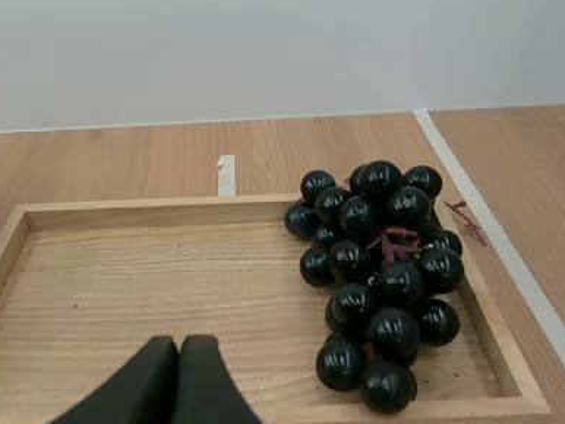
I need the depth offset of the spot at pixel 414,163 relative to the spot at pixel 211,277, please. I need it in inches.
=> 4.4
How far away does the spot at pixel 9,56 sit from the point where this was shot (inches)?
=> 17.0
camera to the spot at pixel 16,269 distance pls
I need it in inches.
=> 12.4
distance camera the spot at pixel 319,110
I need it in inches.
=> 19.0
